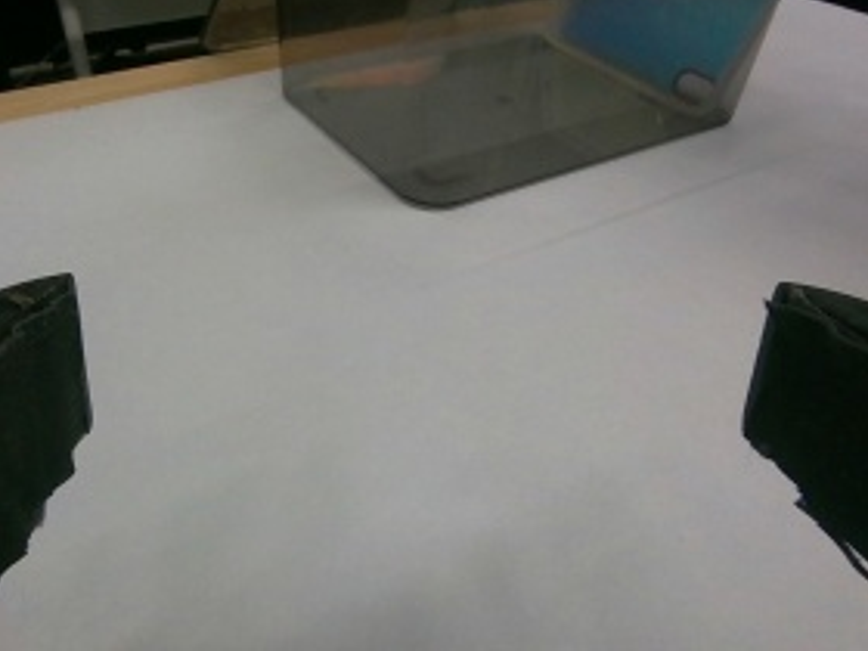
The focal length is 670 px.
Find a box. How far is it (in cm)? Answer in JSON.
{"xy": [519, 41], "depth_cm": 27.0}
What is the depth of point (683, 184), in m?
0.328
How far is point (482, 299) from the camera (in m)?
0.259
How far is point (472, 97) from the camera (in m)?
0.276
